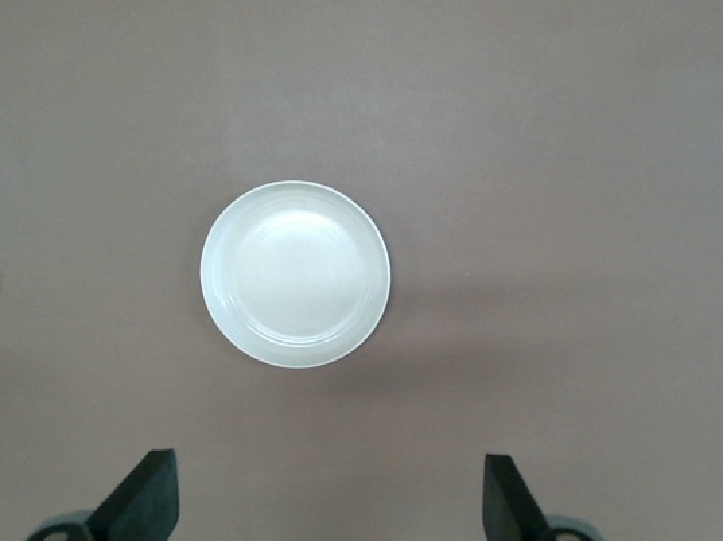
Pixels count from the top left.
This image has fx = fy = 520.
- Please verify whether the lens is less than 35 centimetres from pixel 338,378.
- No
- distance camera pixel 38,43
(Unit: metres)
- 0.541 metres
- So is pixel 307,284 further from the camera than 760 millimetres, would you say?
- No
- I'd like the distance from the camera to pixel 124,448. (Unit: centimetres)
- 60.1 centimetres
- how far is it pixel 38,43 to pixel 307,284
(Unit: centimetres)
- 37.4 centimetres
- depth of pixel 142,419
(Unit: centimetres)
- 59.6 centimetres
